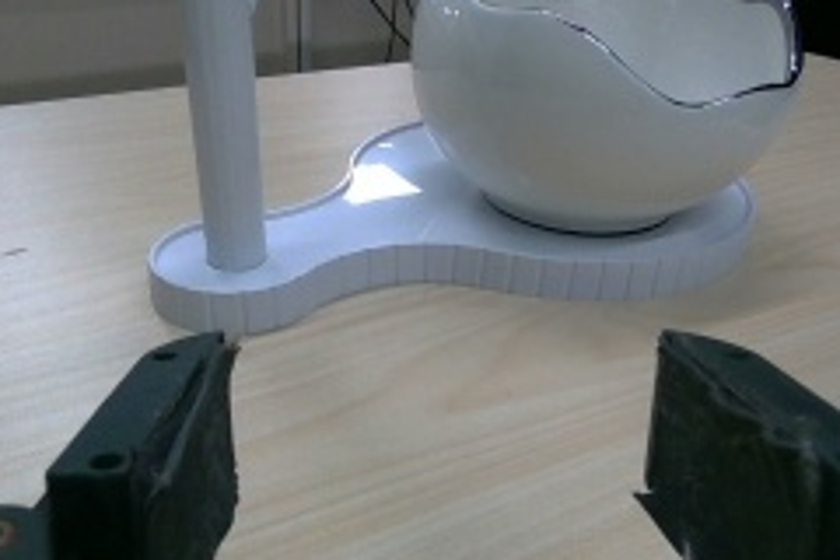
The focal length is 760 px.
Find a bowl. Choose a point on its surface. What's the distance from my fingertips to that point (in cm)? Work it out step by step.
Where the fingertips would meet: at (450, 372), depth ≈ 11.2 cm
Bowl: at (607, 64), depth ≈ 21.5 cm
Forward = object depth - fingertip depth = 21.5 - 11.2 = 10.3 cm
Right of the fingertips ≈ 5.5 cm
Down from the fingertips ≈ -8.1 cm
Straight-line distance = √(forward² + right² + down²) = √(10.3² + 5.5² + (-8.1)²) = 14.2 cm
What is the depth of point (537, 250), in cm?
26.1
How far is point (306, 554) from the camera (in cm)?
16.2
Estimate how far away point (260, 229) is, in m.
0.243
